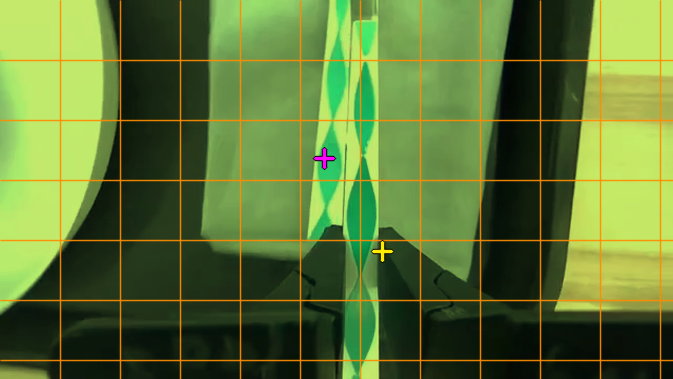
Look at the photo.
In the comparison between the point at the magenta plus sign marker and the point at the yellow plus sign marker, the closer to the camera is the point at the yellow plus sign marker.
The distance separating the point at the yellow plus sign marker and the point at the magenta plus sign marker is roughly 2.4 inches.
